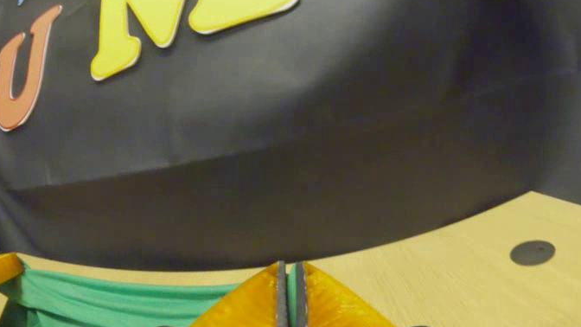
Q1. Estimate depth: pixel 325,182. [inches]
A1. 12.8 in

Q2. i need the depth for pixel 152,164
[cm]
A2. 33.5 cm

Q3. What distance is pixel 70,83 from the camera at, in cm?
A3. 33.9 cm

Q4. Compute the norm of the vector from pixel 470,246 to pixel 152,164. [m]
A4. 0.424 m

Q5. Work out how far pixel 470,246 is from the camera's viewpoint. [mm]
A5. 276 mm

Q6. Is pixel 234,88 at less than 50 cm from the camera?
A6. Yes

